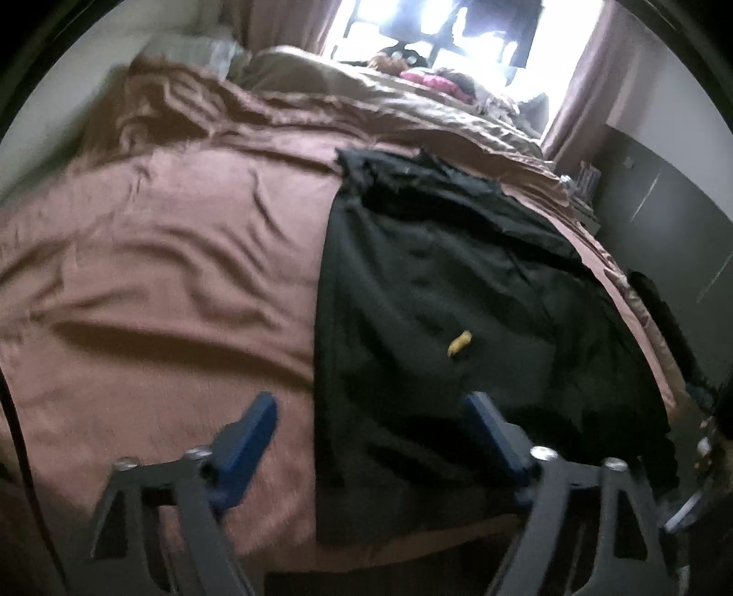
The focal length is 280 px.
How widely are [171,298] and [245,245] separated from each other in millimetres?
94

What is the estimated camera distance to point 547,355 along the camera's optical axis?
0.792 feet

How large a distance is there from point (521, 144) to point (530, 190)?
418 mm

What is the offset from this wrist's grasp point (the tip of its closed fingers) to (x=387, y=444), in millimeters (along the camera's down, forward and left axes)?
(41, 22, -12)

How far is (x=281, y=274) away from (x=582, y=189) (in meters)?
2.002

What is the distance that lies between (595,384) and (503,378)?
167 millimetres

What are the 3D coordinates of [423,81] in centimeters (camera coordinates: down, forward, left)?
(-144.7, 126.3, -34.5)

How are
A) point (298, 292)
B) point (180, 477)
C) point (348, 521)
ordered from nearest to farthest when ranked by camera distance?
1. point (180, 477)
2. point (348, 521)
3. point (298, 292)

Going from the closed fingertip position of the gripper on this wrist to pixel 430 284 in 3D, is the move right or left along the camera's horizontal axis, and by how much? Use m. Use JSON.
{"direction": "right", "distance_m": 0.061}

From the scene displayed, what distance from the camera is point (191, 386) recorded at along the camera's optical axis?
147mm

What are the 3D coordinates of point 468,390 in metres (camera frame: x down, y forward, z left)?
(0.054, 0.187, -0.073)

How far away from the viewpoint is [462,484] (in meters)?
0.143

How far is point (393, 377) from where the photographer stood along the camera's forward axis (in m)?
0.181

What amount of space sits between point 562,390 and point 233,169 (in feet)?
1.728

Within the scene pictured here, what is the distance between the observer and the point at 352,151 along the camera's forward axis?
0.485 m

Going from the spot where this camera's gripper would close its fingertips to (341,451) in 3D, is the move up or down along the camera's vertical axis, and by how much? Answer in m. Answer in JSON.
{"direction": "down", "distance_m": 0.041}

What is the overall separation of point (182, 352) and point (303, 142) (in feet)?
1.835

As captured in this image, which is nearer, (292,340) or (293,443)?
(293,443)

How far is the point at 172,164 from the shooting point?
35.0cm

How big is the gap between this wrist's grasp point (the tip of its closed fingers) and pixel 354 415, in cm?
3.9

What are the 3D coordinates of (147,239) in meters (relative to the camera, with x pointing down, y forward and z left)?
(-0.079, 0.214, 0.225)

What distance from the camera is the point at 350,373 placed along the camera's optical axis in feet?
0.579

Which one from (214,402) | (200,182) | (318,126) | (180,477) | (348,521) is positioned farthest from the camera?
(318,126)

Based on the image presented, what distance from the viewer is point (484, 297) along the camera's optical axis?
0.276 meters

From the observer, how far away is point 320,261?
0.869 feet

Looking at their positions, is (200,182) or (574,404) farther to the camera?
(200,182)

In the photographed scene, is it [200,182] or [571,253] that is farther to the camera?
[571,253]
